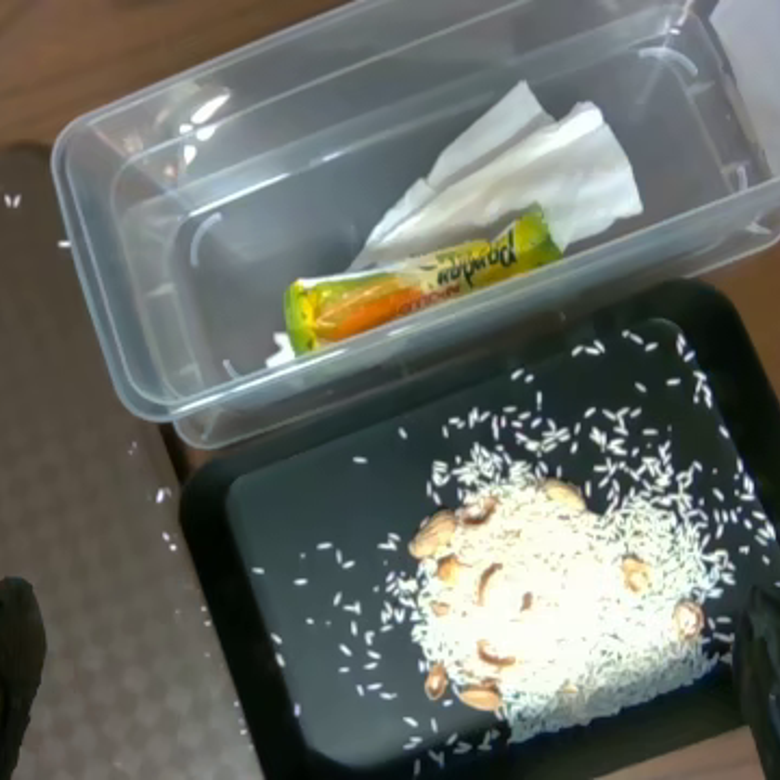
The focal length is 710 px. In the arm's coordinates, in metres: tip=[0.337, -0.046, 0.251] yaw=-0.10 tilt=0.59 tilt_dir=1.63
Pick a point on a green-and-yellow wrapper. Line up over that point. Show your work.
Green-and-yellow wrapper: pixel (339, 304)
Spot straight below the gripper: (434, 539)
Offset right in the image ≈ -0.043 m
Offset up in the image ≈ 0.109 m
Image right, in the arm's axes = (cos(yaw), sin(yaw)) = (cos(-0.10), sin(-0.10)) = (0.995, -0.100)
Image up, in the arm's axes = (-sin(yaw), cos(yaw)) = (0.100, 0.995)
Move = offset right × image right + offset up × image up = -0.043 × (0.995, -0.100) + 0.109 × (0.100, 0.995) = (-0.032, 0.113) m
Target = tip + move = (0.337, -0.046) + (-0.032, 0.113) = (0.305, 0.067) m
Length of the move = √((-0.032)² + 0.113²) = 0.117 m
Lined up already (within 0.02 m)? 0.117 ≥ 0.02, so no
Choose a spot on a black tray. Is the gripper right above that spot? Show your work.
Black tray: pixel (287, 497)
Spot straight below the gripper: (434, 539)
Offset right in the image ≈ -0.074 m
Offset up in the image ≈ 0.020 m
Image right, in the arm's axes = (cos(yaw), sin(yaw)) = (cos(-0.10), sin(-0.10)) = (0.995, -0.100)
Image up, in the arm's axes = (-sin(yaw), cos(yaw)) = (0.100, 0.995)
Move = offset right × image right + offset up × image up = -0.074 × (0.995, -0.100) + 0.020 × (0.100, 0.995) = (-0.072, 0.027) m
Target = tip + move = (0.337, -0.046) + (-0.072, 0.027) = (0.265, -0.019) m
Length of the move = √((-0.072)² + 0.027²) = 0.077 m
Lined up (within 0.02 m)? 0.077 ≥ 0.02, so no
